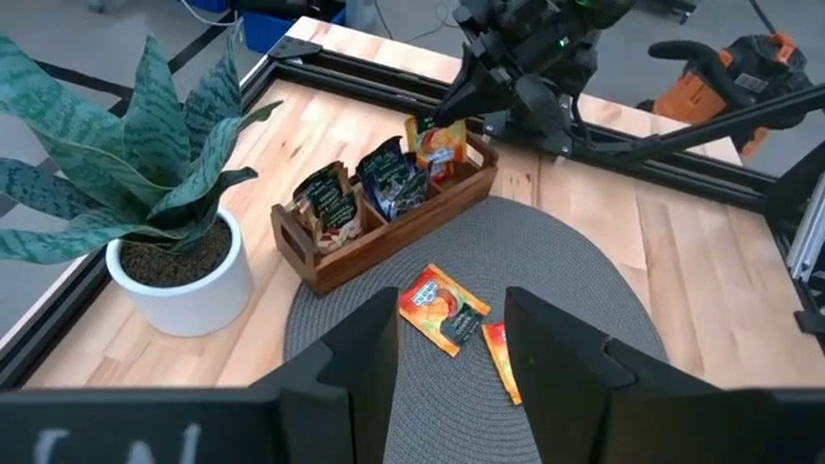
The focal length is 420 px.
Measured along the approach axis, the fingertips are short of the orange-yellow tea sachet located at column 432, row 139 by 14in.
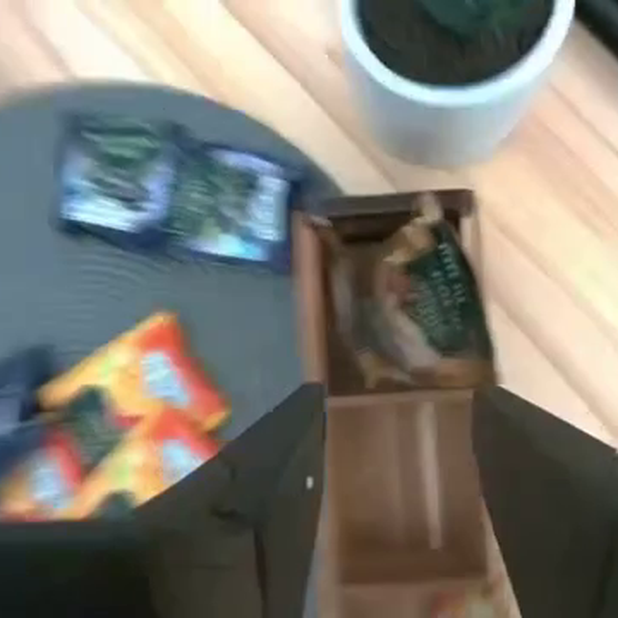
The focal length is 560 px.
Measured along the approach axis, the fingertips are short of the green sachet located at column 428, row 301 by 4in.
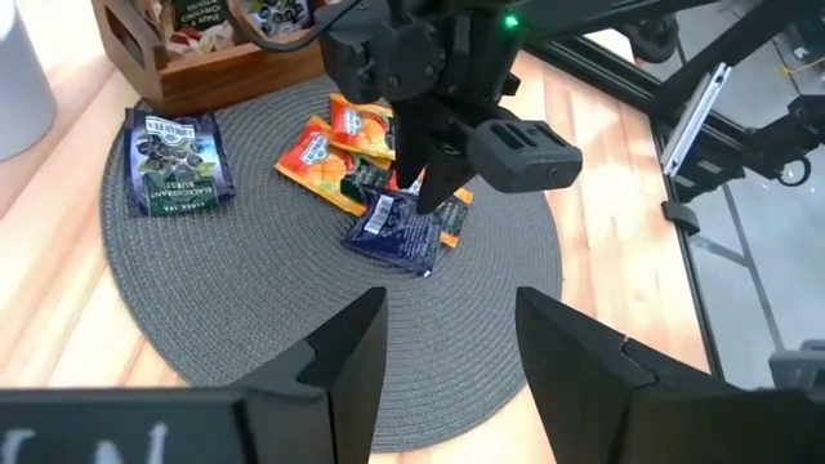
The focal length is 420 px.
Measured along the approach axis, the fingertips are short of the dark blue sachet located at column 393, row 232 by 8in.
